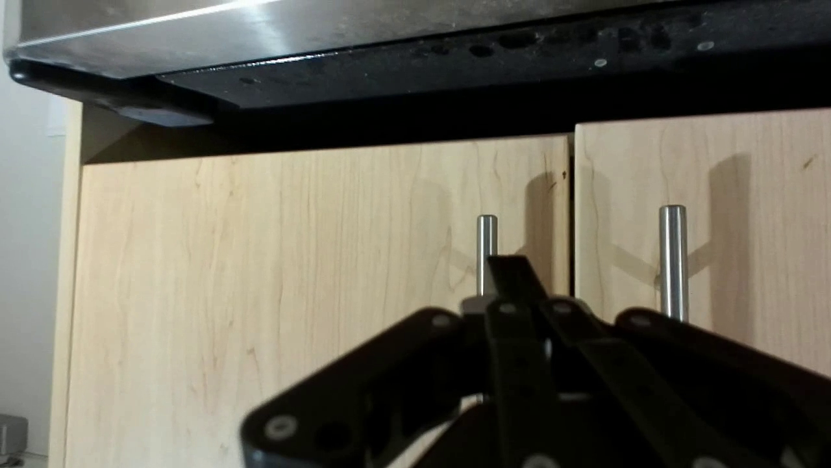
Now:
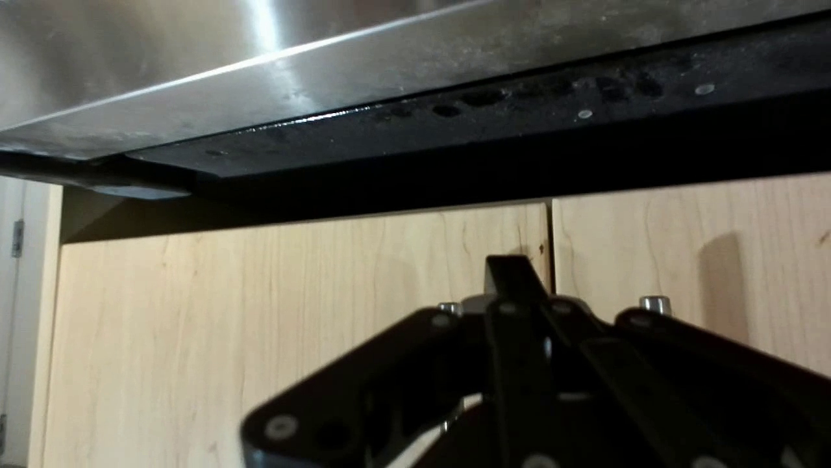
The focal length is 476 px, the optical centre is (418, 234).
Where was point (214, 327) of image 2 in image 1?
[251, 243]
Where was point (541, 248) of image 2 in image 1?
[564, 174]
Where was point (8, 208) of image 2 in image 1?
out of view
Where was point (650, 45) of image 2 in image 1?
[673, 1]
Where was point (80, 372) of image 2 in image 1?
[108, 287]
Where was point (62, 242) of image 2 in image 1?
[83, 162]
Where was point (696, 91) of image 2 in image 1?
[698, 47]
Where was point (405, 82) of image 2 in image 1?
[459, 18]
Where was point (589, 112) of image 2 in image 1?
[605, 61]
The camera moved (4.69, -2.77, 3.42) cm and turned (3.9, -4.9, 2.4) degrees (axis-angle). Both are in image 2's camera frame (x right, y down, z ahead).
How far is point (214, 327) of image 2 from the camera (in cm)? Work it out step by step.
In image 1: (251, 243)
Lens distortion: small
Corrected for the turn = (251, 243) rotated by (-3.9, 4.9, -2.4) degrees = (296, 281)
Disparity in x = 296 - 214 = 82 px
Pixels from centre = 296 - 418 = -122 px
Depth = (focal length * move right - pixels from centre * move ahead) / disparity = (476 * 4.69 - (-122) * 3.42) / 82 = (2232.44 - (-417.24)) / 82 = 2649.68 / 82 = 32.3 cm
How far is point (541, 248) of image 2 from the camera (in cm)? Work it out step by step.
In image 1: (564, 174)
Lens distortion: small
Corrected for the turn = (564, 174) rotated by (-3.9, 4.9, -2.4) degrees = (607, 198)
Disparity in x = 607 - 541 = 66 px
Pixels from centre = 607 - 418 = 189 px
Depth = (focal length * move right - pixels from centre * move ahead) / disparity = (476 * 4.69 - 189 * 3.42) / 66 = (2232.44 - 646.38) / 66 = 1586.06 / 66 = 24.0 cm
